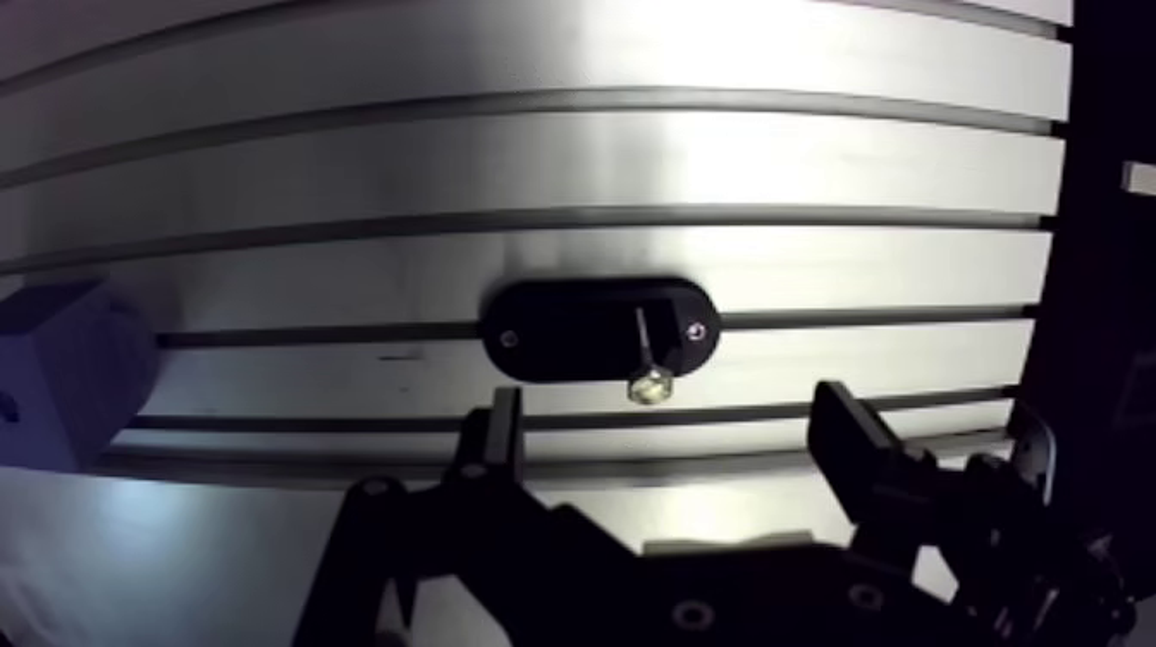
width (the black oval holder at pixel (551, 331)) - 4 cm
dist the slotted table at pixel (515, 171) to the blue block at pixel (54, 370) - 23 cm
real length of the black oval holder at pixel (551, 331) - 11 cm
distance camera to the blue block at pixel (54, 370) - 24 cm
